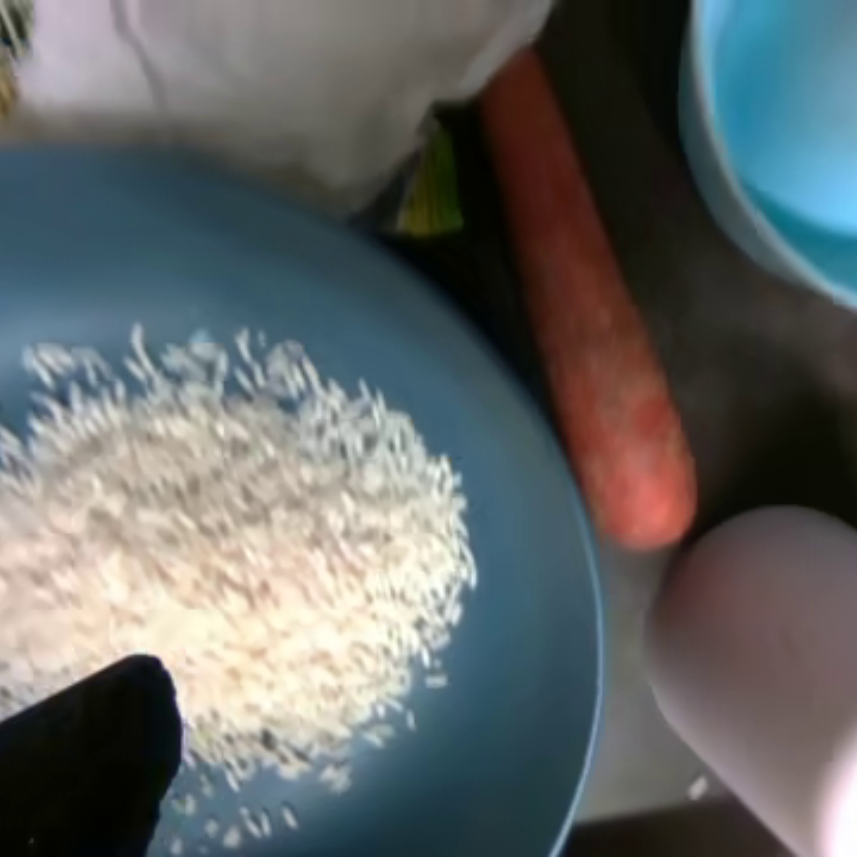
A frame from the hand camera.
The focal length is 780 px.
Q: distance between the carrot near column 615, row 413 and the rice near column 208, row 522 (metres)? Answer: 0.100 metres
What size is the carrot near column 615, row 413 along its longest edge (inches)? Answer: 4.6 inches
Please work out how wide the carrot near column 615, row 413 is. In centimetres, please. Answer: 2.3 centimetres
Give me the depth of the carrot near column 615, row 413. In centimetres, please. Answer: 17.7 centimetres
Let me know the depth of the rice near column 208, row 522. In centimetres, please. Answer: 18.5 centimetres
